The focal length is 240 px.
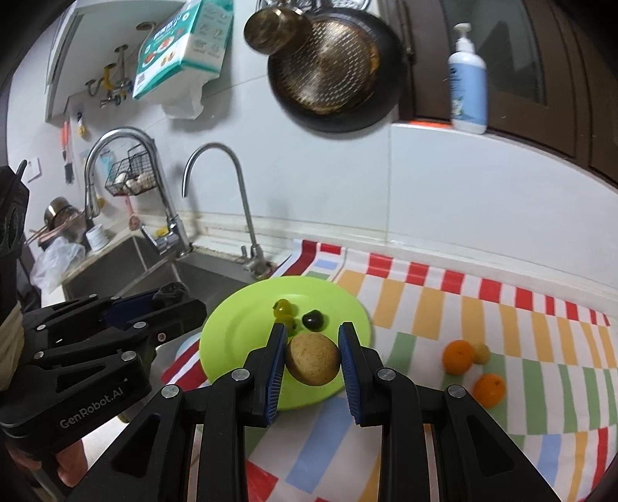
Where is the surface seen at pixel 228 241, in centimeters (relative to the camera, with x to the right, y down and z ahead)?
(-21.1, -6.1, 56.6)

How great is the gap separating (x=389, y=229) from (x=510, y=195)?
0.729 feet

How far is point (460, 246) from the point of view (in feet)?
1.133

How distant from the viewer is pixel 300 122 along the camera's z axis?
1.133 feet

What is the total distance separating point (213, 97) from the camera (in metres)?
0.386

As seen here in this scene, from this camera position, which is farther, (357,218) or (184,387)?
(357,218)

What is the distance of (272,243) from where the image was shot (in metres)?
0.512

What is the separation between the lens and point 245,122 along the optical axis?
39.5 cm

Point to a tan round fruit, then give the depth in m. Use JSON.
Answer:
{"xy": [313, 365], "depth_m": 0.102}

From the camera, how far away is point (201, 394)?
0.232 ft

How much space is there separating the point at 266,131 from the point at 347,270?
30.0cm

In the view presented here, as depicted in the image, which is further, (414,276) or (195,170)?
(195,170)

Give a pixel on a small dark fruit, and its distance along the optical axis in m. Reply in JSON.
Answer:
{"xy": [312, 319], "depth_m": 0.293}

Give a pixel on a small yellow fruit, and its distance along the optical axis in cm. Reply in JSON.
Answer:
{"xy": [482, 352], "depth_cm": 21.9}

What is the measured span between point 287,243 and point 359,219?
0.162m

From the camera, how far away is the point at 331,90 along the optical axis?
0.266m

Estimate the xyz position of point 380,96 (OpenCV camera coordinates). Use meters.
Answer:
(0.092, -0.229, 0.254)

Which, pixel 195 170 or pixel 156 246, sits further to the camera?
pixel 195 170

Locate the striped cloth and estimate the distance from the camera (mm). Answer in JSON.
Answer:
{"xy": [425, 309], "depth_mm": 320}

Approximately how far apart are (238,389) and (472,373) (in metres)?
0.277

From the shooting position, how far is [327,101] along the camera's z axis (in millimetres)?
280
